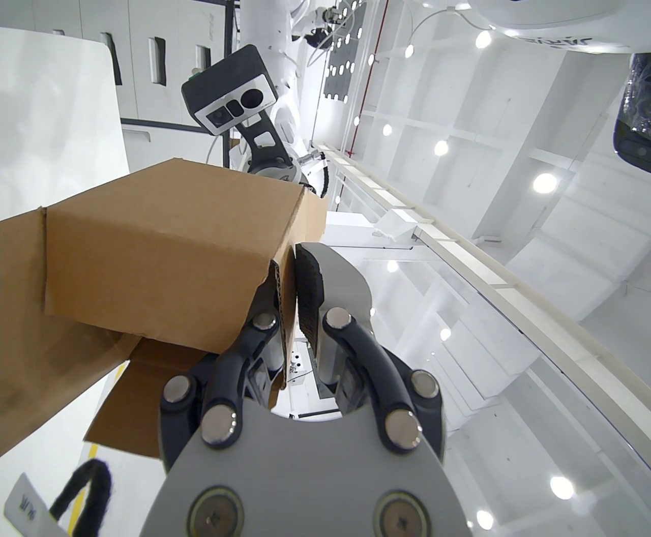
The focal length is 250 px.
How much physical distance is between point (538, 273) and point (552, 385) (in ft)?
5.857

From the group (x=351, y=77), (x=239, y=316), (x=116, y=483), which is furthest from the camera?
(x=351, y=77)

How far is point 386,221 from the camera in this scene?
16.248 feet

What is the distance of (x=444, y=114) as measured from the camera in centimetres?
520.8

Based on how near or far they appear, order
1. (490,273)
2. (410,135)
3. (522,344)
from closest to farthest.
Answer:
(522,344), (490,273), (410,135)

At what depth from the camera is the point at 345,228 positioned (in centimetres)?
515.1

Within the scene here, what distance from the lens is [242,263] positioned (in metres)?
0.099

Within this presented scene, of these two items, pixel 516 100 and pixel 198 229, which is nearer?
pixel 198 229

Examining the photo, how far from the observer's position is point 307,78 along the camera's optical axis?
693.1 centimetres

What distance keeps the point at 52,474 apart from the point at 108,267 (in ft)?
1.615

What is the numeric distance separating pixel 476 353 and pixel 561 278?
181.4 centimetres

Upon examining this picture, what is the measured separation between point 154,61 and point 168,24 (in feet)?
0.369

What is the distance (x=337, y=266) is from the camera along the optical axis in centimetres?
11.3

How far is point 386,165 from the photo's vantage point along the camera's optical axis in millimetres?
6786

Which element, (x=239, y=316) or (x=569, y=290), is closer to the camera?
(x=239, y=316)

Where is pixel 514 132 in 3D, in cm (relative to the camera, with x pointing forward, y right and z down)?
(402.9, 363.7, -233.8)

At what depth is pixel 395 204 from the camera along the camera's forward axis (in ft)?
17.466

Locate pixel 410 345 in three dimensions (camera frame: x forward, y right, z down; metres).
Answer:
(5.445, 2.219, 1.845)

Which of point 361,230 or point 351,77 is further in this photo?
point 351,77

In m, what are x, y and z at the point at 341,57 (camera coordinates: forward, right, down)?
(6.754, 0.884, -5.966)

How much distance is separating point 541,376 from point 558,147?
12.785 feet

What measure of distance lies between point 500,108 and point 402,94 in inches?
108.83

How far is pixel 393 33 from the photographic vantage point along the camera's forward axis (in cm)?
611.6
